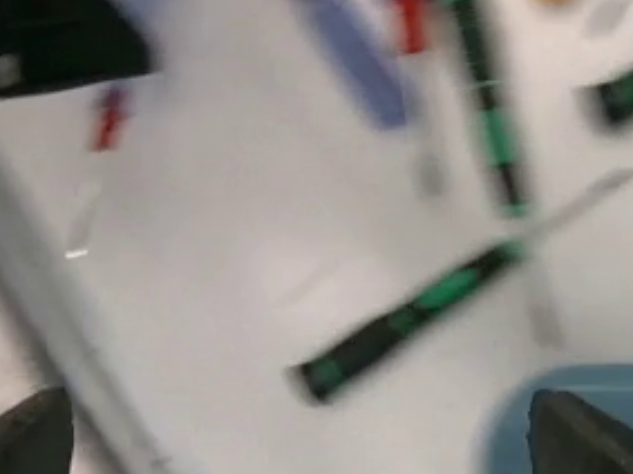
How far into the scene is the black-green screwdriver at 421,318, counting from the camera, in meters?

It's 0.328 m away.

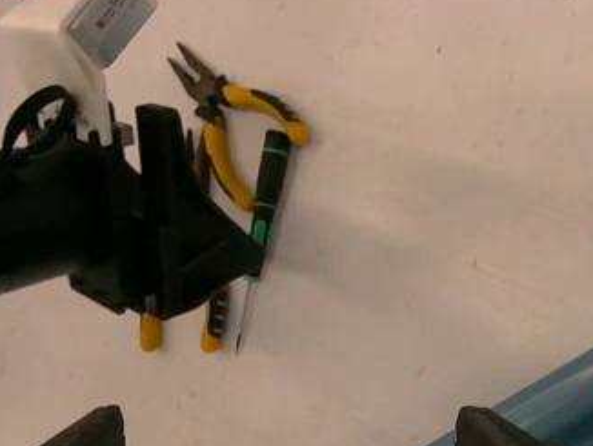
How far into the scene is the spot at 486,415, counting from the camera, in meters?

It's 0.130 m away.

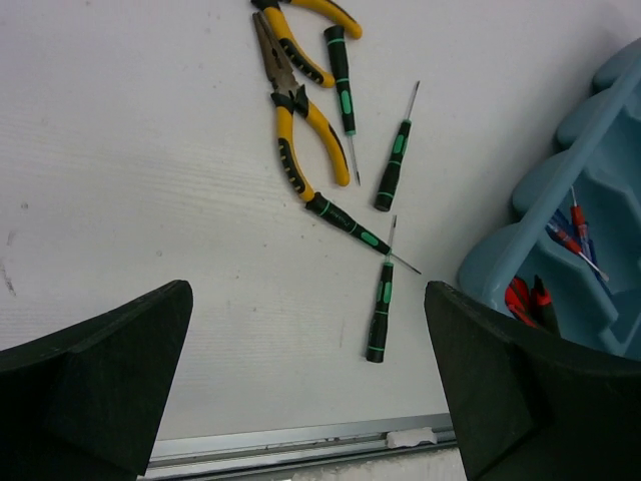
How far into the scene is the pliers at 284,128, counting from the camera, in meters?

It's 0.332 m away.

